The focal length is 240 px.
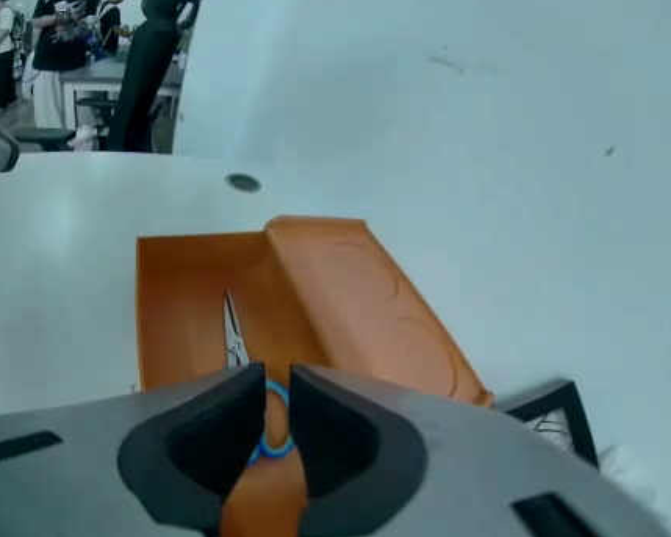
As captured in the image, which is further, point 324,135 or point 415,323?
point 324,135

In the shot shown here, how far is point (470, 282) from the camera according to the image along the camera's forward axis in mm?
233

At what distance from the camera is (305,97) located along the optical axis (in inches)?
15.39

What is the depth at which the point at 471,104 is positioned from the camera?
0.660 feet

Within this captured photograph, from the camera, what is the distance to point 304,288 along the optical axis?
0.212 meters

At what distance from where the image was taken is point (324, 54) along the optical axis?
0.336m

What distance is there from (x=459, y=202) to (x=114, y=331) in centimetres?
35.3

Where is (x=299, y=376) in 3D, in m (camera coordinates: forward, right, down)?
(0.101, -0.014, 0.048)

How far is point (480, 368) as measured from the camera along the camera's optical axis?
0.228 metres

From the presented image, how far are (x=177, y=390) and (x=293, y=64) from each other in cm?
59.6

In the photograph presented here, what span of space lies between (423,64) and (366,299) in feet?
0.903

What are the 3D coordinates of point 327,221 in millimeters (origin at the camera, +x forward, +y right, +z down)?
(278, -8, -55)

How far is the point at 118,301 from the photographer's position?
0.169m

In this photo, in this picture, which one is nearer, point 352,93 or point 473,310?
point 473,310

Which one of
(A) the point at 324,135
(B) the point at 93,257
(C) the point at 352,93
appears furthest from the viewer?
(A) the point at 324,135

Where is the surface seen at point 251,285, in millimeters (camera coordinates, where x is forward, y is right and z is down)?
(242, -89, 20)

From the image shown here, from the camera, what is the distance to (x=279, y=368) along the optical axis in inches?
8.17

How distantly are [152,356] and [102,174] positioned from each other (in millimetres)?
330

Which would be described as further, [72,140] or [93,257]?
[72,140]

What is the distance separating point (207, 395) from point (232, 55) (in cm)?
80.5

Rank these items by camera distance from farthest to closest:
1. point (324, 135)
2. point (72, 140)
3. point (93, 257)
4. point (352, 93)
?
point (72, 140) > point (324, 135) > point (352, 93) > point (93, 257)

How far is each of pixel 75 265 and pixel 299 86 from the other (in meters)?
0.494

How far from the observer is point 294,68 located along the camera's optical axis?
404 mm
